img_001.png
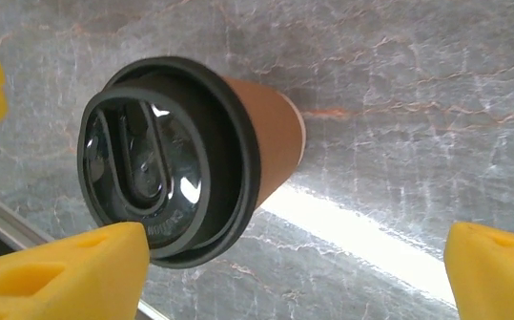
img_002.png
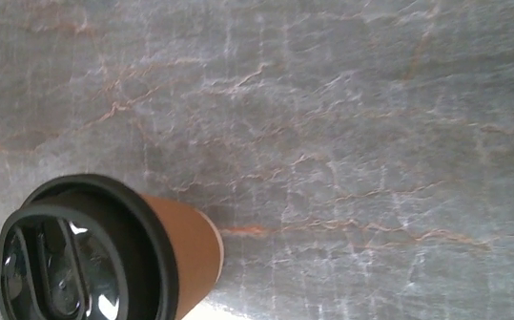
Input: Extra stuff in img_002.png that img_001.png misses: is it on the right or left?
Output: Right.
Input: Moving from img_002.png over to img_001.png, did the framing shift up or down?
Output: Down.
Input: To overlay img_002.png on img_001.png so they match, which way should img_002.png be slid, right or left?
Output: Right.
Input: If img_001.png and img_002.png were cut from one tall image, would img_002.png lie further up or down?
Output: Up.
